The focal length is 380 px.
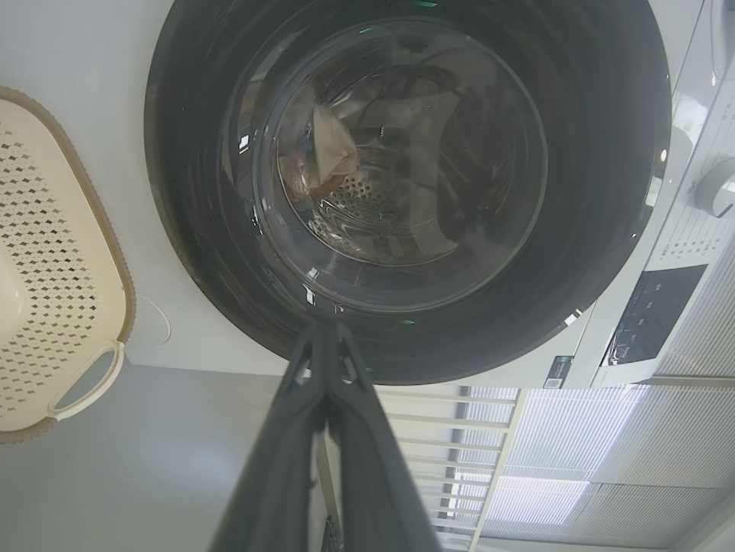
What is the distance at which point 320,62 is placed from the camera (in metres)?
0.330

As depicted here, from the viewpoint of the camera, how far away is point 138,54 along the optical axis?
31.6 centimetres

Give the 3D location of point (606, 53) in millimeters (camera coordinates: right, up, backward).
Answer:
(175, 163, -279)

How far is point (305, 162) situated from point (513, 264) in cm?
25.7

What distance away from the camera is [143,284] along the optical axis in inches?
18.64

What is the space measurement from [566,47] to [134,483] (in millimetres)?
838

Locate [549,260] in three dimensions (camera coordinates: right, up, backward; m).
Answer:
(0.179, 0.015, -0.386)

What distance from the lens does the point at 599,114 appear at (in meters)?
0.307

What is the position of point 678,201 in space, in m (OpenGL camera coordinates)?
(0.298, 0.072, -0.375)

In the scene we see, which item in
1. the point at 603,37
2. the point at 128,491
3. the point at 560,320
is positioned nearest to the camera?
the point at 603,37

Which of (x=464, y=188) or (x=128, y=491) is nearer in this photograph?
(x=464, y=188)

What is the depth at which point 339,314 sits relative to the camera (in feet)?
1.468

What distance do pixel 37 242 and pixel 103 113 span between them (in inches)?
6.91

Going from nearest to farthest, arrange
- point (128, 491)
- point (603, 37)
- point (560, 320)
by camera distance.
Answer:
1. point (603, 37)
2. point (560, 320)
3. point (128, 491)

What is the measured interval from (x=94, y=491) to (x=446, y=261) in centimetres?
61.4

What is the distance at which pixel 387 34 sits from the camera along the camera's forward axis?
1.030 ft

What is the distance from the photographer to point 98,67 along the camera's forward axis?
324 millimetres

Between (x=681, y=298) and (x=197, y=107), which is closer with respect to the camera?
(x=197, y=107)

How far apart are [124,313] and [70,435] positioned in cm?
22.1

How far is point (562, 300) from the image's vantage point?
394 mm

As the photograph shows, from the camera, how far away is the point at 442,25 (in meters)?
0.306

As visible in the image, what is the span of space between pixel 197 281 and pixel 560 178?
1.240ft
